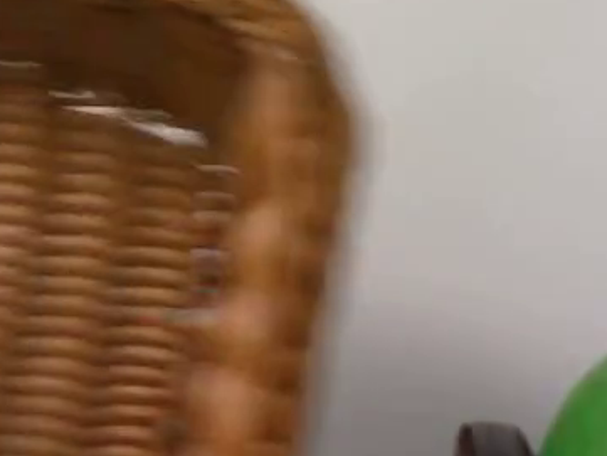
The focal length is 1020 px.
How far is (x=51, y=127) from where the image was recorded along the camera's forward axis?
12.35 inches

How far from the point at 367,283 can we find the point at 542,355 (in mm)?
64

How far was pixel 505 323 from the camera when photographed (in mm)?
352

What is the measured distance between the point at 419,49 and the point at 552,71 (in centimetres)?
4.9

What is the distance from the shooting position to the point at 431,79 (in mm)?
376

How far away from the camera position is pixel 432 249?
360 mm

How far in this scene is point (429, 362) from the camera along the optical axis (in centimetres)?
35.1

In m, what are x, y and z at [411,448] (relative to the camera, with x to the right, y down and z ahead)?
(0.036, 0.074, 0.344)

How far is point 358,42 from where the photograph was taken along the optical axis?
382mm

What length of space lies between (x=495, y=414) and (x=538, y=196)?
0.079m

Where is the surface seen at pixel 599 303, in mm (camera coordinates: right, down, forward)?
(101, 26, 351)

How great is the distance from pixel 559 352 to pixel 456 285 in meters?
0.041

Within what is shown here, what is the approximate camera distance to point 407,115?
14.70 inches

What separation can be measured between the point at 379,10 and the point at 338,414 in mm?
151

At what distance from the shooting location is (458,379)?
34.8cm

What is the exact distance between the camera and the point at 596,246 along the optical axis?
1.167 feet

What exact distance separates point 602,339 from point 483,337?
0.040 metres

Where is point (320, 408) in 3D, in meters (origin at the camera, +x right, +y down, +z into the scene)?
(0.006, 0.062, 0.350)
